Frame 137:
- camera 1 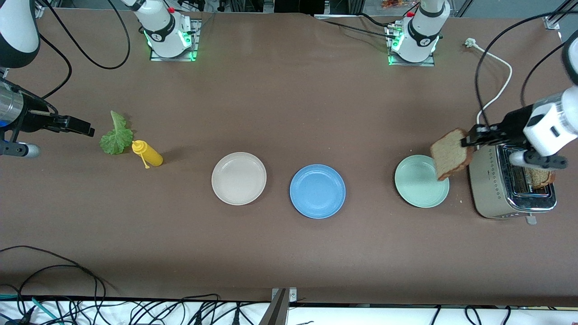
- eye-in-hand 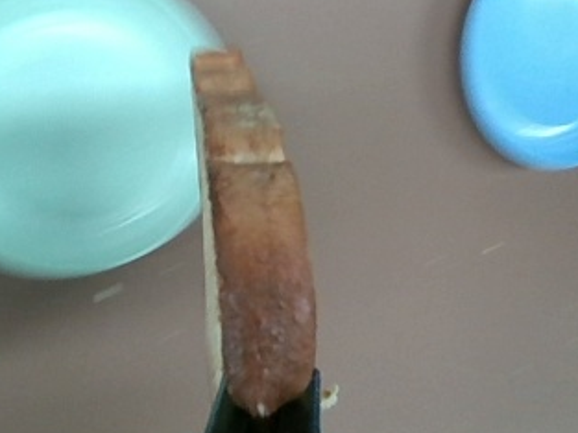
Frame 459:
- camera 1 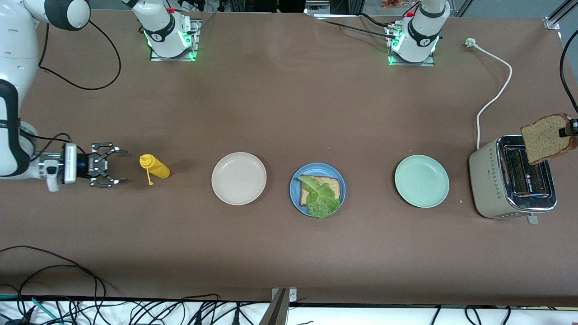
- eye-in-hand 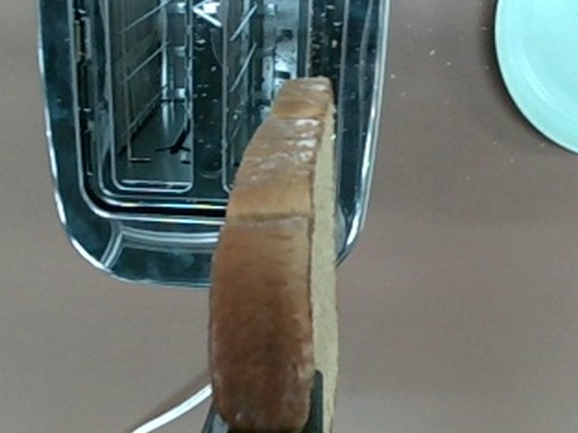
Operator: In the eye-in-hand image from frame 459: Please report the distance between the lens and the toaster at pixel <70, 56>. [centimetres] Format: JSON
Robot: {"estimate_cm": 30.7}
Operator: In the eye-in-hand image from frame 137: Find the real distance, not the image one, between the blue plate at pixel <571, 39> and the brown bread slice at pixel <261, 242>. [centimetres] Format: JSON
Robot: {"estimate_cm": 50.4}
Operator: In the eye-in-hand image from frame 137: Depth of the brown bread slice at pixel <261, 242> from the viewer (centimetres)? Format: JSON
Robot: {"estimate_cm": 13.8}
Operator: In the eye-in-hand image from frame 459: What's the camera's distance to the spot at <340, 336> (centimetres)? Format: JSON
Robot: {"estimate_cm": 58.7}
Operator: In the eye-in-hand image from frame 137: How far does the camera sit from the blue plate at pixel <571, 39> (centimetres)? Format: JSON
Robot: {"estimate_cm": 55.9}
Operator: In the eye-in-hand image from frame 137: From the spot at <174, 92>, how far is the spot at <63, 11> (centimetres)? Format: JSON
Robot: {"estimate_cm": 8.6}
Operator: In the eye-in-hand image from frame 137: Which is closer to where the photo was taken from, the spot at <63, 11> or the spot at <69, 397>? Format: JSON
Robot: {"estimate": "spot at <63, 11>"}
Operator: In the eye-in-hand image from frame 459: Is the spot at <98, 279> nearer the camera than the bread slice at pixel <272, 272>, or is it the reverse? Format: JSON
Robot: {"estimate": "bread slice at pixel <272, 272>"}
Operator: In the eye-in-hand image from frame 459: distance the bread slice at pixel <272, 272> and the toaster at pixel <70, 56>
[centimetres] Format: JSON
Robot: {"estimate_cm": 22.4}
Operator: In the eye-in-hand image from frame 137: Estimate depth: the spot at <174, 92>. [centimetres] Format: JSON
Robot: {"estimate_cm": 47.6}
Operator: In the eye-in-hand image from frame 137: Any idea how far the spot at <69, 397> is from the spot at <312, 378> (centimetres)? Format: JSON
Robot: {"estimate_cm": 41.9}
